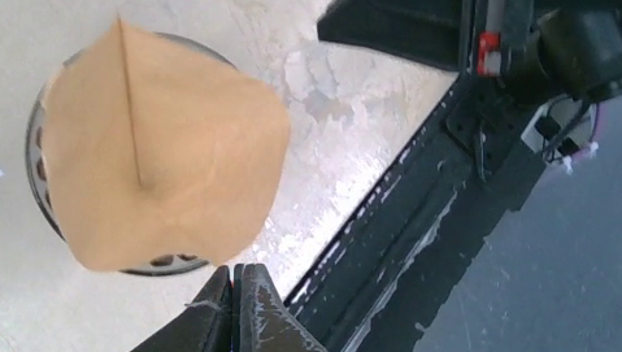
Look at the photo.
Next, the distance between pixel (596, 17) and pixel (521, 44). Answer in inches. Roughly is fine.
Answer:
10 in.
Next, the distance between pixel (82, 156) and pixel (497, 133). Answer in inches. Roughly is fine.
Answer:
17 in.
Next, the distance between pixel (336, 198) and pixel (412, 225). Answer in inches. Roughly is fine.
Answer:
3 in.
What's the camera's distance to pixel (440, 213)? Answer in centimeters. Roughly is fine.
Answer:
52 cm.
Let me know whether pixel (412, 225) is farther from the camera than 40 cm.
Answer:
Yep.
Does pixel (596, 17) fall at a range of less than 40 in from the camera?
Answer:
Yep.
